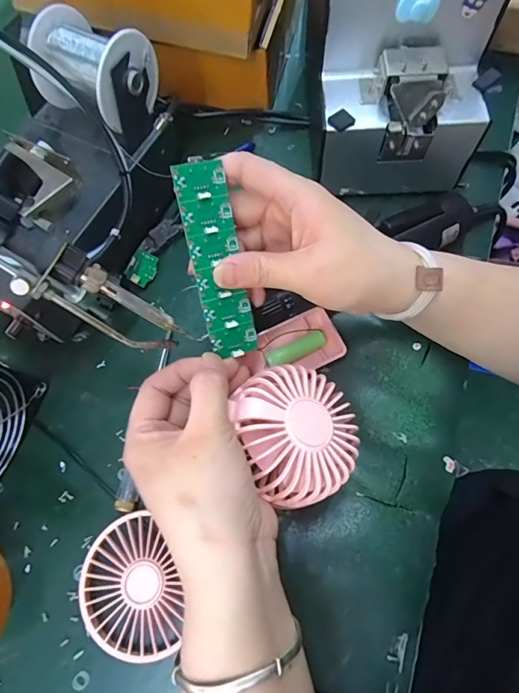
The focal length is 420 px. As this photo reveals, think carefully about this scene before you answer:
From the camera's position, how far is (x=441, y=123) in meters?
0.315

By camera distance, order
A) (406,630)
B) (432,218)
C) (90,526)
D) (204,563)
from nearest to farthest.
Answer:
(204,563), (406,630), (90,526), (432,218)

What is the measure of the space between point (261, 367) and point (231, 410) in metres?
0.080

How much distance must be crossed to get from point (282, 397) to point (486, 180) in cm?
30.9

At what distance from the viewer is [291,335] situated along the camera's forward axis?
12.94 inches

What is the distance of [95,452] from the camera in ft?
1.065

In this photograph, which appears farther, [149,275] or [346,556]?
[149,275]

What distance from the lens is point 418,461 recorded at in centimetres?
30.1

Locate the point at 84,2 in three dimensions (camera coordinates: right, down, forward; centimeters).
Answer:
(-13.9, -27.2, 32.9)

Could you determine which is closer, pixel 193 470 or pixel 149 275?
pixel 193 470

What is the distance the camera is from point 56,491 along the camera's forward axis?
314 millimetres

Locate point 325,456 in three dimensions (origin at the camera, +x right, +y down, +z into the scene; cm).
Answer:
(4.0, 6.7, 25.4)

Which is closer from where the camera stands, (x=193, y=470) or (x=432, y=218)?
(x=193, y=470)

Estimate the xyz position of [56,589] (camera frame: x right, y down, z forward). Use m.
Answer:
(-0.141, 0.169, 0.292)

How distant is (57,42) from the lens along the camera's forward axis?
28.9cm

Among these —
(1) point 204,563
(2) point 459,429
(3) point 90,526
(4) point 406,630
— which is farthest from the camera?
(2) point 459,429

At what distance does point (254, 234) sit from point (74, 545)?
253 millimetres

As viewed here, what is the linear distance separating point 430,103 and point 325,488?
28.7cm

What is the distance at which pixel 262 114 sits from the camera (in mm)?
407

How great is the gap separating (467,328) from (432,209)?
0.107 meters

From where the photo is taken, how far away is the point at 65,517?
306 millimetres

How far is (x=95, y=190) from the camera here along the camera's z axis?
31.7 cm

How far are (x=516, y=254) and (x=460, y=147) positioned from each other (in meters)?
0.441
